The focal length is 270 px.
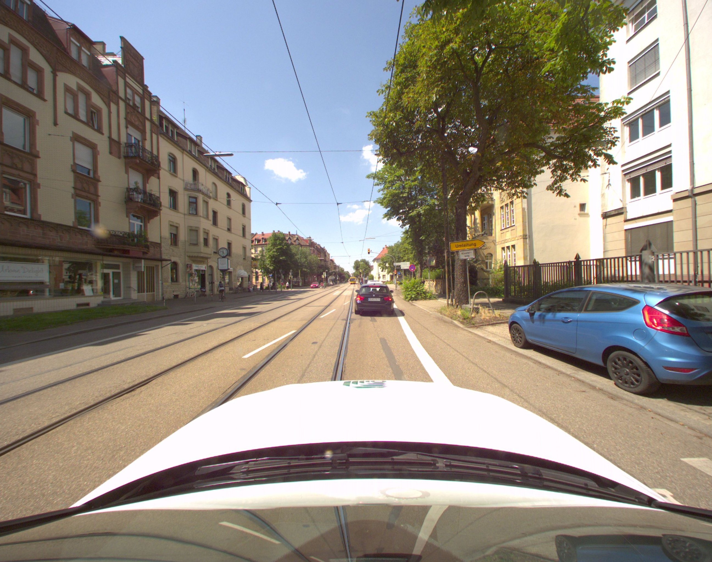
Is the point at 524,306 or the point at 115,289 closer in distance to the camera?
the point at 524,306

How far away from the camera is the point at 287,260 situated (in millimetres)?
61534

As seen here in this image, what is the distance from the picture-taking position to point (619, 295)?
3998 millimetres

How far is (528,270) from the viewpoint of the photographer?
1346 cm

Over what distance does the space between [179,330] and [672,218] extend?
69.6 feet

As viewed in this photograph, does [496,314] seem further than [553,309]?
Yes

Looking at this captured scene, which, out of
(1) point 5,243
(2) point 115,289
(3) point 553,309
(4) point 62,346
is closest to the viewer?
(3) point 553,309

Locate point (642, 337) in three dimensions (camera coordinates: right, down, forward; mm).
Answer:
(3728, 752, 3522)

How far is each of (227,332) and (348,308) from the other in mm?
7665

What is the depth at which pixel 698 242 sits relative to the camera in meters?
11.2

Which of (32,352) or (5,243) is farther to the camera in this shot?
(5,243)

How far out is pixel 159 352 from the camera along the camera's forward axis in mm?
6164

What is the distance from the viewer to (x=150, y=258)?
70.2 ft

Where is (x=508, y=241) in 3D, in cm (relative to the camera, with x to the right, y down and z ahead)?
(1394, -357, 2526)

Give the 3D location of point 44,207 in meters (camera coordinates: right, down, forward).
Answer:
(-17.80, -3.99, 15.01)

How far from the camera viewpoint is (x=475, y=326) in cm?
910

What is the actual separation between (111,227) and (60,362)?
18493 mm

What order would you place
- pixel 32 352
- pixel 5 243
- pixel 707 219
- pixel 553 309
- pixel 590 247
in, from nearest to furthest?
1. pixel 553 309
2. pixel 32 352
3. pixel 707 219
4. pixel 5 243
5. pixel 590 247

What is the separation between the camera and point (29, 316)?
40.3 feet

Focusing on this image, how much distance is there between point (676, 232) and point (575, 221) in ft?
39.7

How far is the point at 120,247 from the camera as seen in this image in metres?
18.9

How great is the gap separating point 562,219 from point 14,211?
1526 inches

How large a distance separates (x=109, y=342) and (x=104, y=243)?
624 inches
